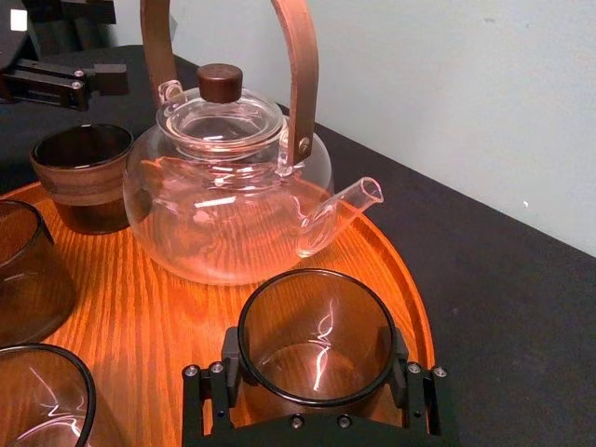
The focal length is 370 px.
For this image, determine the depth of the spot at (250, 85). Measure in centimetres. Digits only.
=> 55.5
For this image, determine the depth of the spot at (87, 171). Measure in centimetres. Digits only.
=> 24.8
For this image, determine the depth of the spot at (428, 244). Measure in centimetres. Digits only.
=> 29.4
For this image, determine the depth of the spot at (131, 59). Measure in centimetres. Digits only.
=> 63.3
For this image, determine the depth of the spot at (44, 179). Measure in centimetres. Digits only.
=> 25.1
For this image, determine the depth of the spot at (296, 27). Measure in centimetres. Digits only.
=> 16.9
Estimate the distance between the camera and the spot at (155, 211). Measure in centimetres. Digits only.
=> 22.8
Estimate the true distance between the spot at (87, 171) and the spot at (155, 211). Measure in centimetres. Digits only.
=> 6.5
